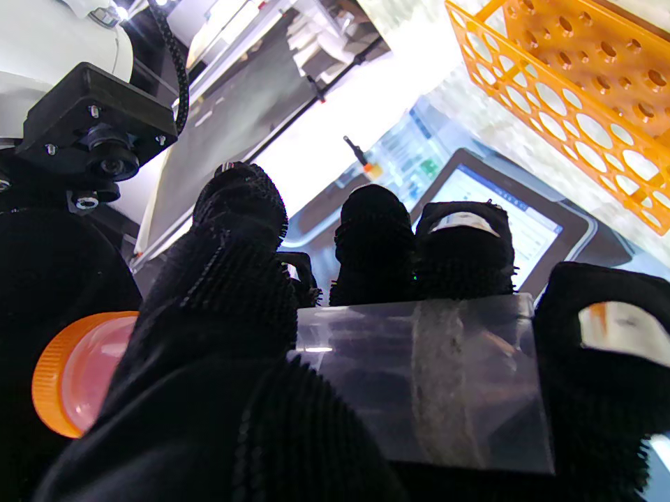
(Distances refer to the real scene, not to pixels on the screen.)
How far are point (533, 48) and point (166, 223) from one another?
1.71 metres

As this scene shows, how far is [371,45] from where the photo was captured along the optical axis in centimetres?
147.1

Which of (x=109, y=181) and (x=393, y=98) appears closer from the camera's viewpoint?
(x=109, y=181)

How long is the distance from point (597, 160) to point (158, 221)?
188.2 cm

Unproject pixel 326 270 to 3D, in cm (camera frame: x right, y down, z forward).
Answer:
(-1.8, 5.1, 100.4)

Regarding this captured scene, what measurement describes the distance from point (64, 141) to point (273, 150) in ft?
4.76

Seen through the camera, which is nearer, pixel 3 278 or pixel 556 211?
pixel 3 278

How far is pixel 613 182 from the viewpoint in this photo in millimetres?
258

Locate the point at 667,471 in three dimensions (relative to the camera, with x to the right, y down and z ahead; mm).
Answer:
(401, 267, 427)

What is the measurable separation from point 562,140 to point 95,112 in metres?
0.30

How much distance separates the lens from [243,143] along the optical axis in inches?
69.13

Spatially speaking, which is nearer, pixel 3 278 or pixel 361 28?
pixel 3 278

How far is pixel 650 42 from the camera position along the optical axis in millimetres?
202

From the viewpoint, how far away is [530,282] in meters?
0.67

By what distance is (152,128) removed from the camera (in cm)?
15.8

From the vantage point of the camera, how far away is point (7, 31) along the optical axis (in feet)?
0.56

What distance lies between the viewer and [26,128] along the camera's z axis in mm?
153

